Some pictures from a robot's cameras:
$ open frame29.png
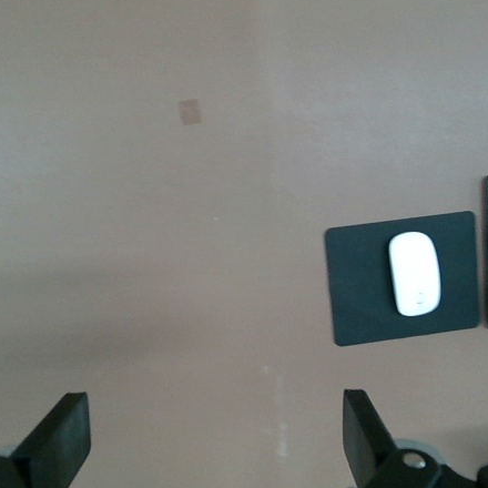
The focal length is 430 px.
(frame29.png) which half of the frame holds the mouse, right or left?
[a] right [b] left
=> a
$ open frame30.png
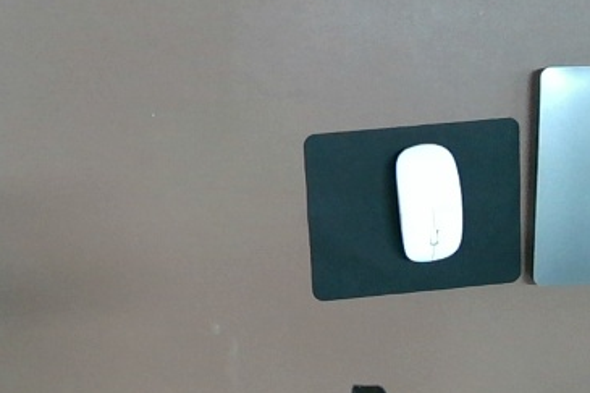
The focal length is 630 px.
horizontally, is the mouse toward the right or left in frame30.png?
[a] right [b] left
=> a
